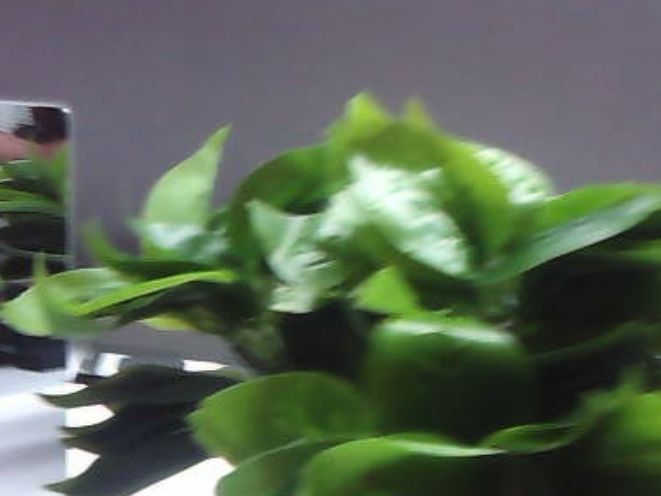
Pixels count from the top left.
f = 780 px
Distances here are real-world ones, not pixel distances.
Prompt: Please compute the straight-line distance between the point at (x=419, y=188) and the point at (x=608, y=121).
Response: 44.2 cm or so.

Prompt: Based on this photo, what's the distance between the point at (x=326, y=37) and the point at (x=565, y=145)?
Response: I get 21.9 cm.

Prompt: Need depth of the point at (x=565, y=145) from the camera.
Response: Depth: 65.2 cm.

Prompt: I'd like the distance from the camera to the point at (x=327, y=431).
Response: 20.7 cm from the camera.

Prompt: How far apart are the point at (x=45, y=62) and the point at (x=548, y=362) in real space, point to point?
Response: Roughly 49.4 cm in a straight line.

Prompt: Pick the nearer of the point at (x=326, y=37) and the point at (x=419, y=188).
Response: I'd say the point at (x=419, y=188).

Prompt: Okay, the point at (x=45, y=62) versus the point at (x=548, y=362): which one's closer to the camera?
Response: I'd say the point at (x=548, y=362).

